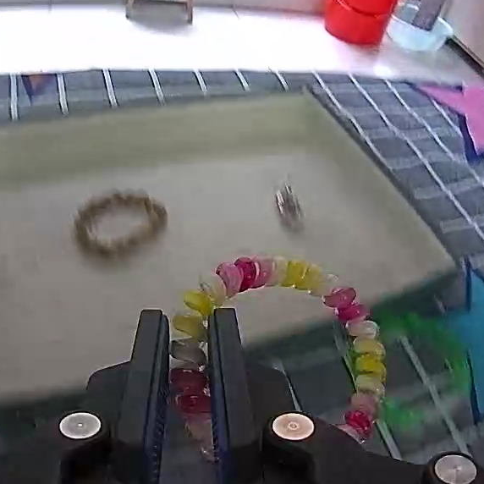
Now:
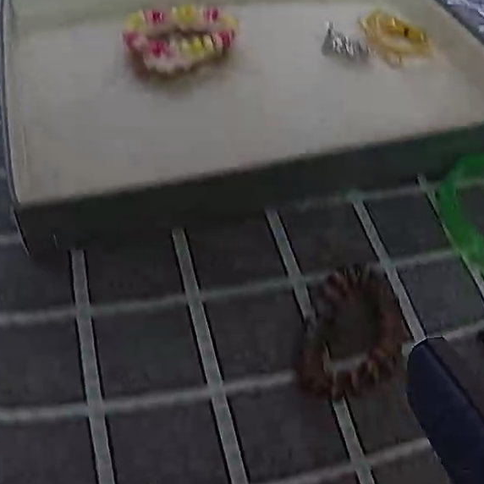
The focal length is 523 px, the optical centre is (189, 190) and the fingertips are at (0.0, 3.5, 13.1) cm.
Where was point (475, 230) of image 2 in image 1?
[385, 387]
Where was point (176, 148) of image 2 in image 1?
[118, 327]
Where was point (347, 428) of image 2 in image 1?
out of view
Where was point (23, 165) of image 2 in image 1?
out of view
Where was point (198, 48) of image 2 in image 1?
[136, 223]
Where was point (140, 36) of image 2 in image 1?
[84, 210]
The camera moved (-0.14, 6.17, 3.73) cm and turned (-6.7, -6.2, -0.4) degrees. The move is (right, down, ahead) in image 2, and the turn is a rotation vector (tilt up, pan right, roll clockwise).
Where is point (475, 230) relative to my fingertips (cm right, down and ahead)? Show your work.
Same point in image 1: (385, 387)
Lens distortion: too large to triangulate
Depth by eye ≈ 23.1 cm
Right of the camera ≈ 14.2 cm
Down from the camera ≈ 2.0 cm
From the fingertips = (right, down, depth) − fingertips = (14.2, 2.0, 23.1) − (0.0, 3.5, 13.1) = (14.2, -1.5, 10.0) cm
Would closing now pinch that exact spot? no
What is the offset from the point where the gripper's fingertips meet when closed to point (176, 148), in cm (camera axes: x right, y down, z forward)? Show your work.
Same point in image 1: (118, 327)
Lens distortion: small
Without the rotation = (118, 327) rotated by (6.7, 6.2, 0.4) degrees = (175, 262)
Parallax in y = 262 − 148 = 114 px
Pixels from centre = 262 − 190 = 72 px
Depth = (focal length × move down − pixels from centre × move ahead) / parallax = (523 × 6.17 − 72 × 3.73) / 114 = (3226.91 − 268.56) / 114 = 2958.35 / 114 = 26.0 cm
Right of the camera = (x − centre x) × depth / focal length = (176 − 189) × 26.0 / 523 = -0.6 cm
Down from the camera = (y − centre y) × depth / focal length = (148 − 190) × 26.0 / 523 = -2.1 cm
From the fingertips = (right, down, depth) − fingertips = (-0.6, -2.1, 26.0) − (0.0, 3.5, 13.1) = (-0.6, -5.6, 12.9) cm
Would closing now pinch that exact spot? no
